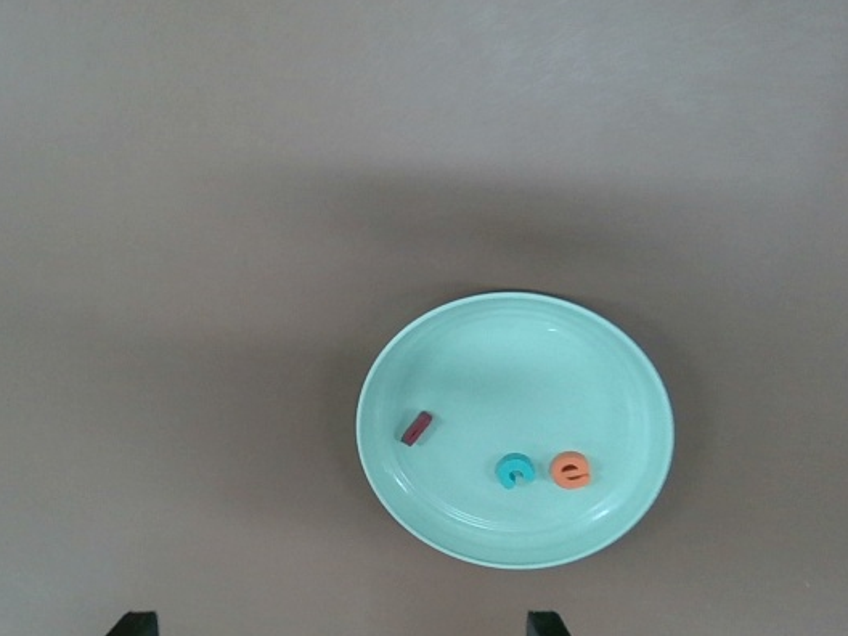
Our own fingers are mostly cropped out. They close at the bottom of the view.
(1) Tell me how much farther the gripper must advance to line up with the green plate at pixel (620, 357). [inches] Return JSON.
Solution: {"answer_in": 8.5}
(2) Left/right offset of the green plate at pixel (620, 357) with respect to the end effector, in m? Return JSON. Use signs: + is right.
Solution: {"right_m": 0.152}
